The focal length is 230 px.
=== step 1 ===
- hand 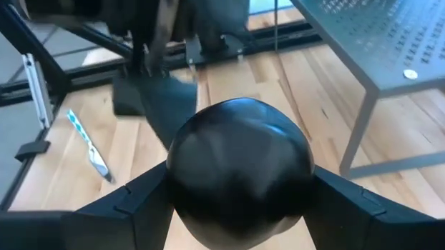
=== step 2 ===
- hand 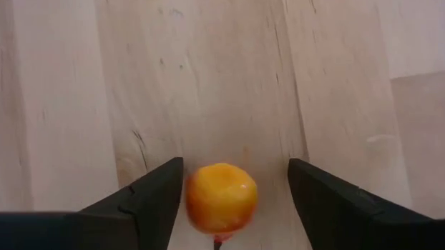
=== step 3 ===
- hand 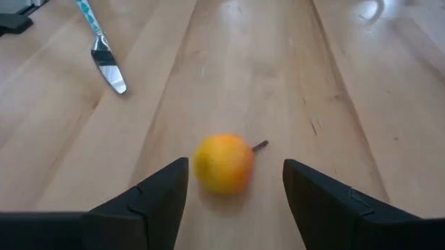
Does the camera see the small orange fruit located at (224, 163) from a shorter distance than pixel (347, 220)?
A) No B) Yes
A
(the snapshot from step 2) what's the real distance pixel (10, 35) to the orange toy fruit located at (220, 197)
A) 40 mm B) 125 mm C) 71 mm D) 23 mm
B
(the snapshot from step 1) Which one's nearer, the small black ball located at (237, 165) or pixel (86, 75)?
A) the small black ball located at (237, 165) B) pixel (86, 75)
A
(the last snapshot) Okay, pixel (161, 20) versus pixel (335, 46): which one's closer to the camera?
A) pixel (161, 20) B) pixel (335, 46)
B
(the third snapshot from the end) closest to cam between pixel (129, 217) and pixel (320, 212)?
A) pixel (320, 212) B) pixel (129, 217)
B
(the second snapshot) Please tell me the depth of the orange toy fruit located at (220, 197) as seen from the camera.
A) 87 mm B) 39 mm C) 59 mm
A
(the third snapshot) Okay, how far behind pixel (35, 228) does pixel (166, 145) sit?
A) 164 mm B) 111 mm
B
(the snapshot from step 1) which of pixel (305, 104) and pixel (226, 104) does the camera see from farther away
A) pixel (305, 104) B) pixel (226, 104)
A
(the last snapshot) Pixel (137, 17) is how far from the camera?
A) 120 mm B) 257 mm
B
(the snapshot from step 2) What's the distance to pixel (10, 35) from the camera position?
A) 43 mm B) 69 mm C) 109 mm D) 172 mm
C
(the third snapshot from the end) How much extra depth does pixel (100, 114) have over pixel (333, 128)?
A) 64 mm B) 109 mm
B
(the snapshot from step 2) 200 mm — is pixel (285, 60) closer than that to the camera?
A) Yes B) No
A
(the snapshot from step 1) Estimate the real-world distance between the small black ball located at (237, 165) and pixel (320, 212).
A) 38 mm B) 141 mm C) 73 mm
A
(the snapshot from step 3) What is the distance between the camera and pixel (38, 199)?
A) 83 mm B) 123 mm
B
